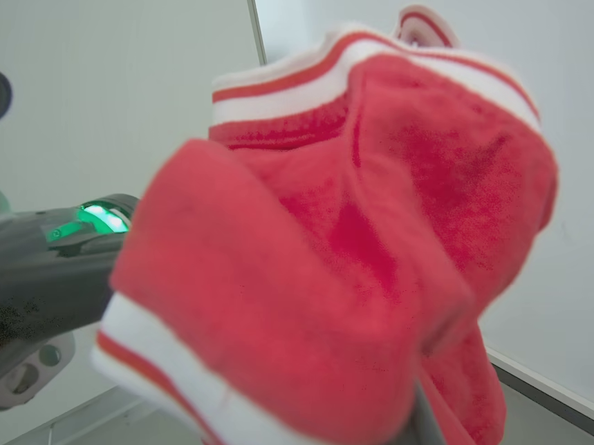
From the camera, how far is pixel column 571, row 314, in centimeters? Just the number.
44.0

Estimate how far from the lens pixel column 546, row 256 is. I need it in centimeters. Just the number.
45.1

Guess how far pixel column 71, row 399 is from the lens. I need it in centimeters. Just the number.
66.6

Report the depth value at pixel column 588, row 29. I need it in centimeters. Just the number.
33.7

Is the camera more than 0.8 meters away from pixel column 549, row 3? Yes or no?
No

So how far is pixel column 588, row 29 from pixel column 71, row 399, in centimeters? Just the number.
99.3

